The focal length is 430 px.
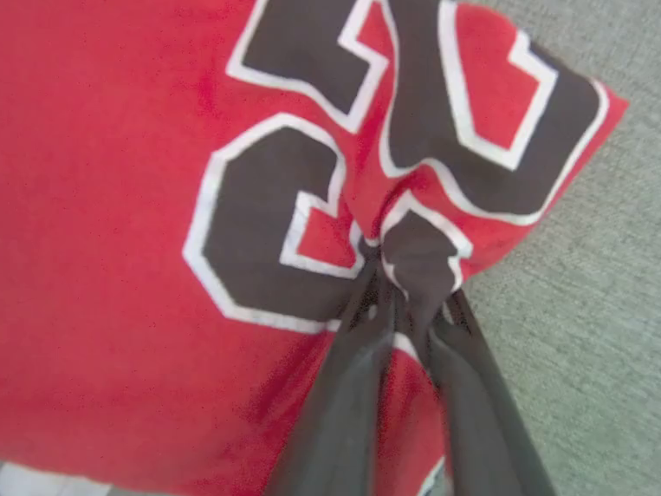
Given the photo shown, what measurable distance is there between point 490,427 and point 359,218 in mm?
49

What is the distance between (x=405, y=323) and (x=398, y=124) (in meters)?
0.04

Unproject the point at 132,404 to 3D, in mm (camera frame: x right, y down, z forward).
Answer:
(-48, 38, 114)

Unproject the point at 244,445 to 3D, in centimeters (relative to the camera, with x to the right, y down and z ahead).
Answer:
(-2.0, 4.8, 11.1)

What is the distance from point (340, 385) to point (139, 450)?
7.5 cm

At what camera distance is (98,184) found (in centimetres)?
10.9

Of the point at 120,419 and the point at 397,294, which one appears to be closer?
the point at 397,294

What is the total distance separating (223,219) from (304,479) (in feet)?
0.20

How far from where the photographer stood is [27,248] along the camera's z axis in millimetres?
114

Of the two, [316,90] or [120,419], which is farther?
[120,419]

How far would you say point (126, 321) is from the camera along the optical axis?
0.11 meters

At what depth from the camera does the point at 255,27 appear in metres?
0.09

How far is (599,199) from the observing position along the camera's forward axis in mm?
86

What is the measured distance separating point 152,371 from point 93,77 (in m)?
0.07

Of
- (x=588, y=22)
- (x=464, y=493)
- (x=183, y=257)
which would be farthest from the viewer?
(x=183, y=257)

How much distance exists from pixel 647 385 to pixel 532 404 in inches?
1.01

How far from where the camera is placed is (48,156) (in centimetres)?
11.0

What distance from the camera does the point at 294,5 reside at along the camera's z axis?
89 mm

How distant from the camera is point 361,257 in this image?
9.6 centimetres

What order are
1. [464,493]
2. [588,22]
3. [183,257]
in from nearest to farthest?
[464,493] < [588,22] < [183,257]

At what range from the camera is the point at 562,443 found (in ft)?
0.30

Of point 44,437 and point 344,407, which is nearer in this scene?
point 344,407

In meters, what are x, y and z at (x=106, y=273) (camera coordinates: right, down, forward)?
(-0.053, 0.006, 0.110)
